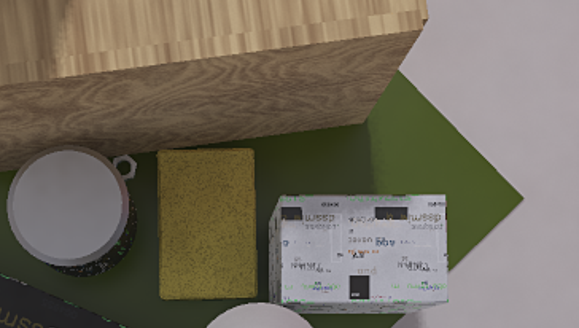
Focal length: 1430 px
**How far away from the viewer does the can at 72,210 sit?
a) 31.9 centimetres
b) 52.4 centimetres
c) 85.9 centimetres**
c

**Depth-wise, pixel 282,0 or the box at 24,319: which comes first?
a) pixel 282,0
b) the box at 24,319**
a

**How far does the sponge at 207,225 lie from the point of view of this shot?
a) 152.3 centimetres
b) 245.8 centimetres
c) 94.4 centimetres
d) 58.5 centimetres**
c

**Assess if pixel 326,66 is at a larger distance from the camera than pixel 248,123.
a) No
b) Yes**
a

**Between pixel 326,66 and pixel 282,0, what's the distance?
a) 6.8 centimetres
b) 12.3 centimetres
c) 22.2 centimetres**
a

